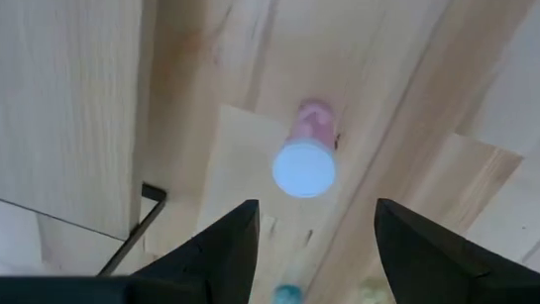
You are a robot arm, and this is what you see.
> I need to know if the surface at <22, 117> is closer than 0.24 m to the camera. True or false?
True
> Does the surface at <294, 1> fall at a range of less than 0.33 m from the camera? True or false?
True
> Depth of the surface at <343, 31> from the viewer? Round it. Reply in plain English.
The image puts the surface at <343, 31> at a depth of 0.16 m.
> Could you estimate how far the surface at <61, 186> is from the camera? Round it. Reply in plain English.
Measured from the camera, the surface at <61, 186> is 0.18 m away.
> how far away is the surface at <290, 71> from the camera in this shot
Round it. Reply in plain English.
The distance between the lens and the surface at <290, 71> is 0.18 m.
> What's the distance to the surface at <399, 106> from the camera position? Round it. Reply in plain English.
From the viewpoint of this photo, the surface at <399, 106> is 0.17 m away.
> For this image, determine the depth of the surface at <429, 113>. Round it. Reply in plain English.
Looking through the camera, the surface at <429, 113> is about 0.17 m away.
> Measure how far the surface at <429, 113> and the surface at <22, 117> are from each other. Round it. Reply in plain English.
The Euclidean distance from the surface at <429, 113> to the surface at <22, 117> measures 0.21 m.
